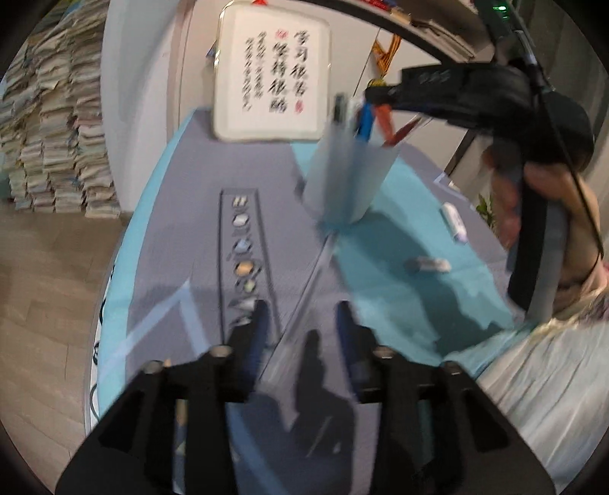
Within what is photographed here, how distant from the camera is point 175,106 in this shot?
51.5cm

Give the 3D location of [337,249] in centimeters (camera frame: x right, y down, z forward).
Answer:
(2.9, 0.1, 21.4)

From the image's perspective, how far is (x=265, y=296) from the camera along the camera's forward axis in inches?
6.40

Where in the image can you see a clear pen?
[305, 301]

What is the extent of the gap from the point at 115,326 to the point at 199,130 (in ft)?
1.002

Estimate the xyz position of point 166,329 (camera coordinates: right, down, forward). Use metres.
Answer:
(-0.090, 0.052, 0.124)

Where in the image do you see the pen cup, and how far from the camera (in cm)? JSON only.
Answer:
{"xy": [345, 179], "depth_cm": 19.8}

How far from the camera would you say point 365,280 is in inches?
7.83

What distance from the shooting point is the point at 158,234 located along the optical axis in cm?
16.9

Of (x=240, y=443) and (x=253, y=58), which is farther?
(x=253, y=58)

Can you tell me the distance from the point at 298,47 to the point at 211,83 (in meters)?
0.365

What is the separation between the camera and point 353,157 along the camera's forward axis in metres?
0.181

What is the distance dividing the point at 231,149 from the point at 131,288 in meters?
0.224

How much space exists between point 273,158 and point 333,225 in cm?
13.5

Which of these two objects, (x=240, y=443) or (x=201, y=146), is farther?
(x=201, y=146)

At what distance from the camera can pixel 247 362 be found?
2.97 inches

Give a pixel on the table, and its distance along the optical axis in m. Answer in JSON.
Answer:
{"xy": [385, 251], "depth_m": 0.231}

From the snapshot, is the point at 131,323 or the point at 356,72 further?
the point at 356,72

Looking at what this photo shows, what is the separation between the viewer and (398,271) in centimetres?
21.8

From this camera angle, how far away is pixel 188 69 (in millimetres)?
441
